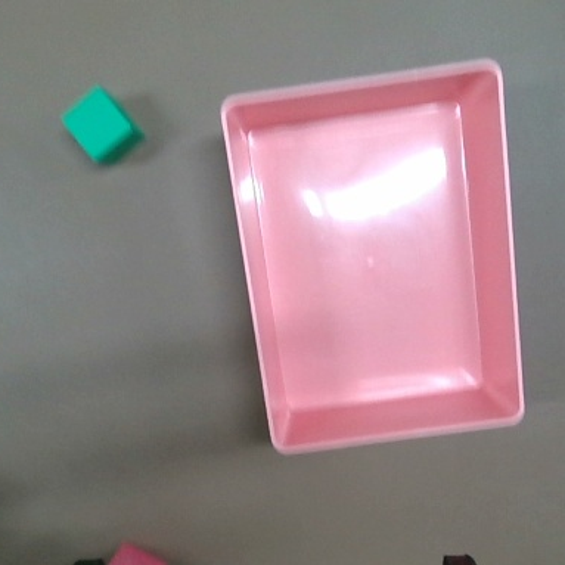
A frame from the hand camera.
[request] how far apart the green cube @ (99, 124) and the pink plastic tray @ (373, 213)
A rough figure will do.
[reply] 281mm
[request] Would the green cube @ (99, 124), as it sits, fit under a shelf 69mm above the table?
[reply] yes
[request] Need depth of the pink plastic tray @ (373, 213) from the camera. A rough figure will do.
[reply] 596mm
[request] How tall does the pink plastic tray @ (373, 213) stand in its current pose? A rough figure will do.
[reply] 87mm
